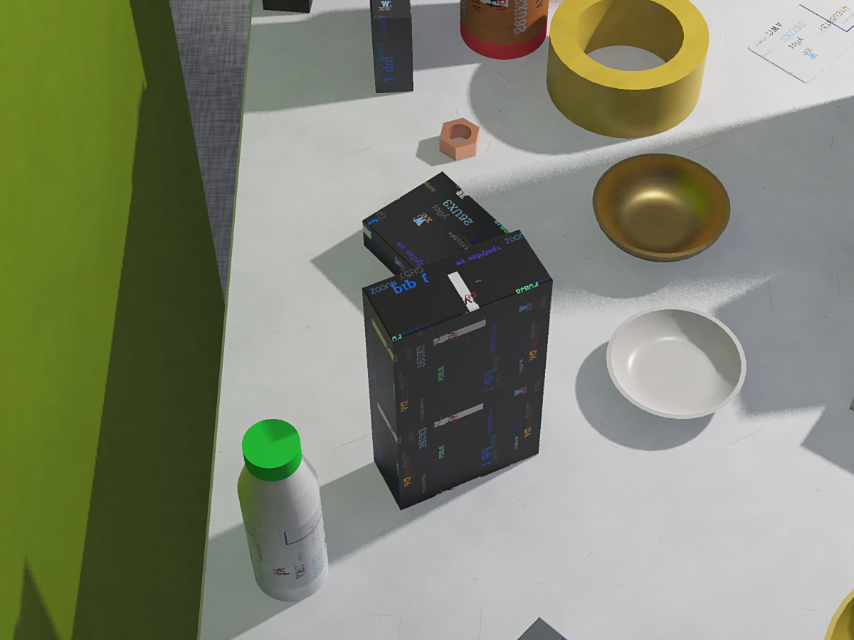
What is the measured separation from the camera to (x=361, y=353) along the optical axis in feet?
3.373

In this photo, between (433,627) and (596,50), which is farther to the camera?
(596,50)

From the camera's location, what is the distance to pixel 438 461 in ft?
3.064

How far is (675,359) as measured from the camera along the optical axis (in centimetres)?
101.7

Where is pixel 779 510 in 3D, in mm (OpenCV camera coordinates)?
(208, 113, 956)

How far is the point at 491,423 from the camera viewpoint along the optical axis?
0.928 meters

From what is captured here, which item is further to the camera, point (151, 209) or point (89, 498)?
point (151, 209)

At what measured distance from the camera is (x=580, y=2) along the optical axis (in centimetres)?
115.2

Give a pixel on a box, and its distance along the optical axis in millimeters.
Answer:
(392, 45), 1129 millimeters

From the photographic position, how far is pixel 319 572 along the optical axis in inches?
36.03

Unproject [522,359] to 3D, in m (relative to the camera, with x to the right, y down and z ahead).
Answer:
(0.052, 0.022, 0.890)

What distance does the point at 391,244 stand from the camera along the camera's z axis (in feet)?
3.432

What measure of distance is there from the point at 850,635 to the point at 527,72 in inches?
19.24

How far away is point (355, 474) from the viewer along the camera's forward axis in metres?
0.974

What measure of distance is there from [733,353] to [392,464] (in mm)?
233

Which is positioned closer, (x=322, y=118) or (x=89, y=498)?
(x=89, y=498)

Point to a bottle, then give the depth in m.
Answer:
(282,513), 0.847 m

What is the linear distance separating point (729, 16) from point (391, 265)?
1.142 ft
